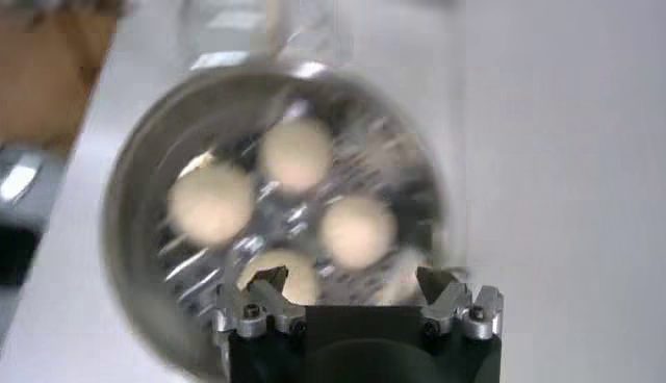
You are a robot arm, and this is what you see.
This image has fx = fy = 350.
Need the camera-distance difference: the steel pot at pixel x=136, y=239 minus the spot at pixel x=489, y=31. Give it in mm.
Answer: -453
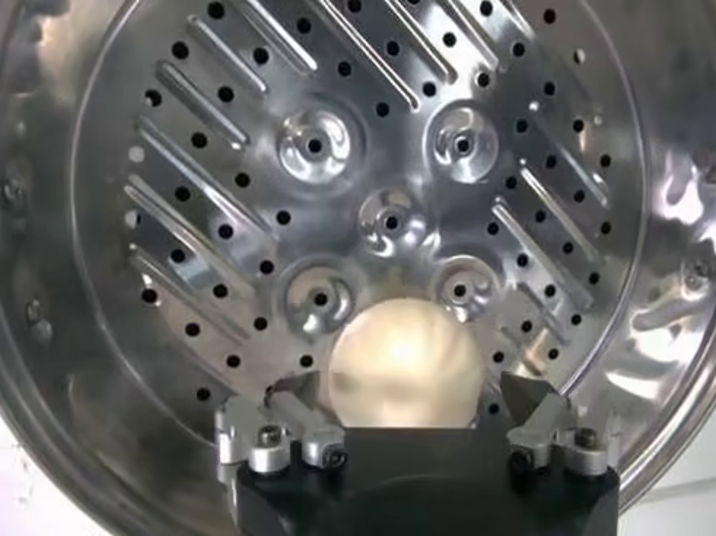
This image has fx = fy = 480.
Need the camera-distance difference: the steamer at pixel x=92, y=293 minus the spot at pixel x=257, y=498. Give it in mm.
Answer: 79
